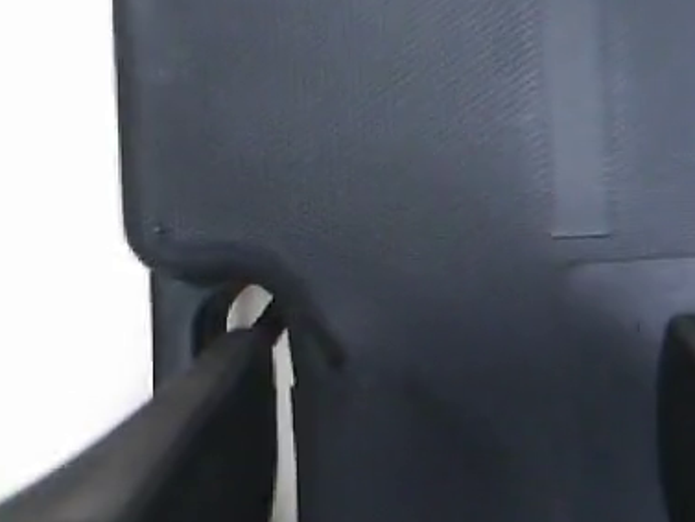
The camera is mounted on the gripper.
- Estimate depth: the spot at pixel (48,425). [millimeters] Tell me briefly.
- About 276 mm from the camera.
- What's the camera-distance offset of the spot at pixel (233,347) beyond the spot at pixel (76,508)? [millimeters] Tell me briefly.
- Around 32 mm deeper.
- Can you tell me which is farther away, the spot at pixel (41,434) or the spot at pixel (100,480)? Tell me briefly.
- The spot at pixel (41,434) lies farther out.
